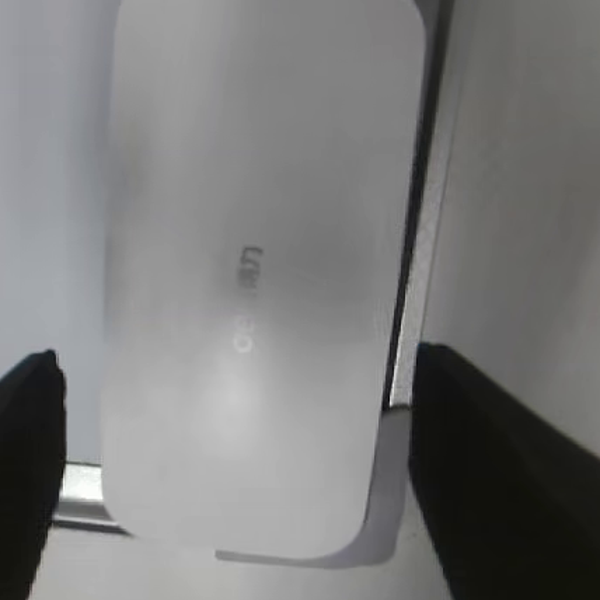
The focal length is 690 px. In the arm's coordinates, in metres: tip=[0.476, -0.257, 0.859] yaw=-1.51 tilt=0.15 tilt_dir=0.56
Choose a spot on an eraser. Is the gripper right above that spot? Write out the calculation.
Eraser: at (260, 250)
Spot straight below the gripper: (242, 325)
Error right in the image ≈ 0.003 m
Error up in the image ≈ 0.017 m
Image right, in the arm's axes = (cos(yaw), sin(yaw)) = (cos(-1.51), sin(-1.51)) = (0.061, -0.998)
Image up, in the arm's axes = (-sin(yaw), cos(yaw)) = (0.998, 0.061)
Move = error right × image right + error up × image up = 0.003 × (0.061, -0.998) + 0.017 × (0.998, 0.061) = (0.017, -0.002) m
Target = tip + move = (0.476, -0.257) + (0.017, -0.002) = (0.493, -0.259) m
Distance to move = √(0.017² + (-0.002)²) = 0.017 m
Lined up (within 0.02 m)? 0.017 < 0.02, so yes
